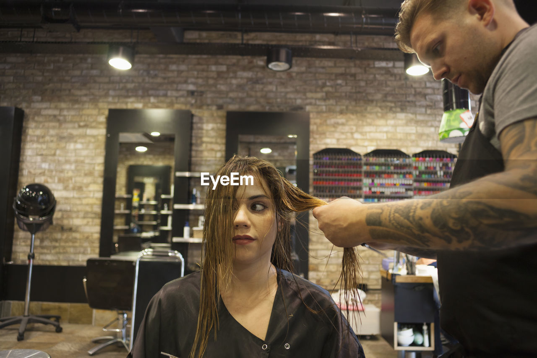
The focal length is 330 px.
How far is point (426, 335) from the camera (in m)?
3.137
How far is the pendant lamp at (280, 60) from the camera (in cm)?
407.4
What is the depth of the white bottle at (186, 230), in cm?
435.9
